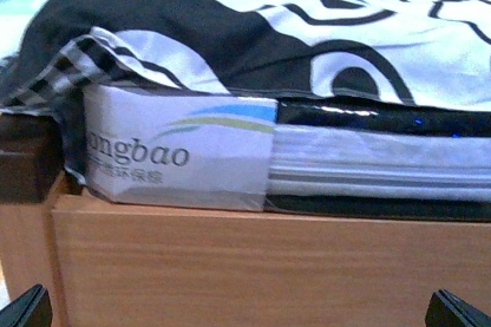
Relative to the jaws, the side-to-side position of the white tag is 1.9 centimetres left.
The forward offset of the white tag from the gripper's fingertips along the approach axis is 20.8 centimetres.
